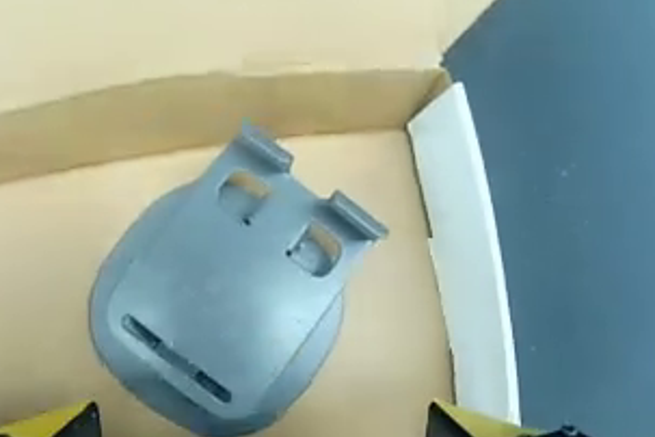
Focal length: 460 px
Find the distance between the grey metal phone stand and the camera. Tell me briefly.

Close to 14.9 cm.

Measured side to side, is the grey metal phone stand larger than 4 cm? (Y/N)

Y

